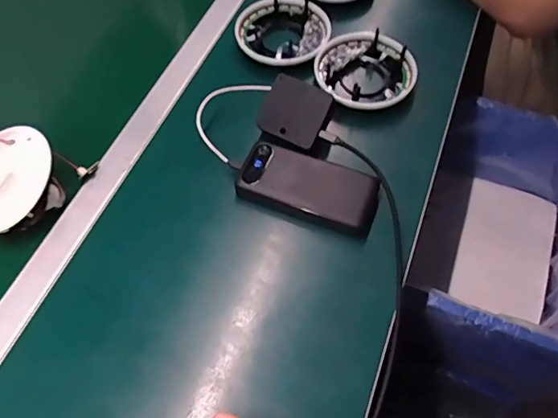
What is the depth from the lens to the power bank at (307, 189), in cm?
54.9
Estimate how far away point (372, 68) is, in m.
0.621
